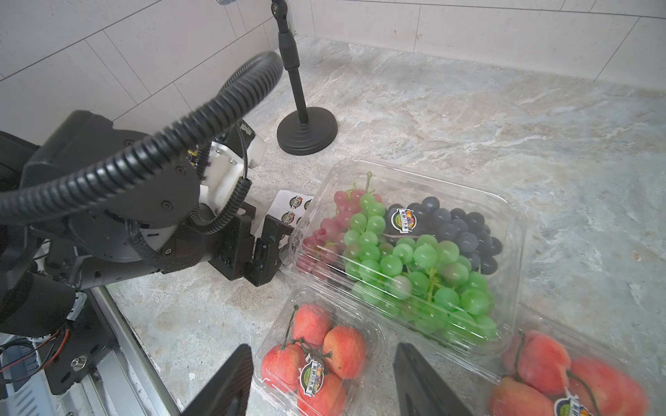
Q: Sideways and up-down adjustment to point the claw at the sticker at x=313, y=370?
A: Left 0.01 metres, down 0.12 metres
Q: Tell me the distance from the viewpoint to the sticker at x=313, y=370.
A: 0.21 metres
